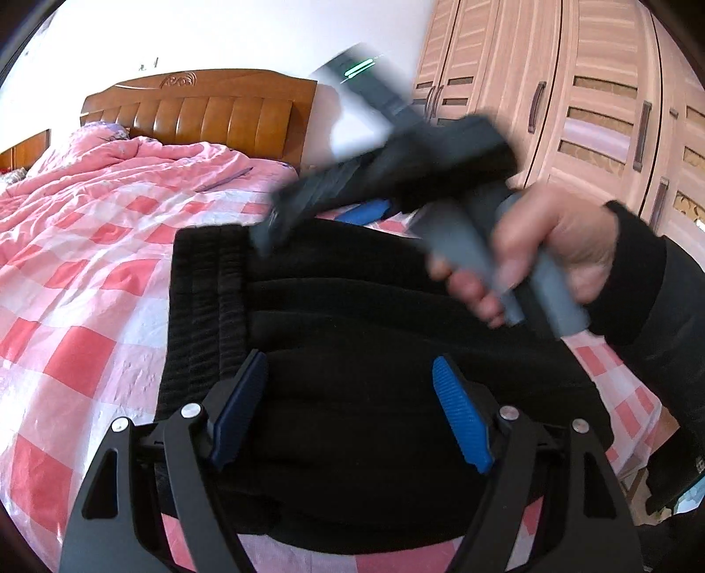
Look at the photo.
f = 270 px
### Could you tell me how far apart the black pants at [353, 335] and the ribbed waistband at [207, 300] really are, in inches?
3.2 in

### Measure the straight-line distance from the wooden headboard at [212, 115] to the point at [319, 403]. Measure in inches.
68.3 in

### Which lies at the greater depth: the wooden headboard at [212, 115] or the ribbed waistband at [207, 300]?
the wooden headboard

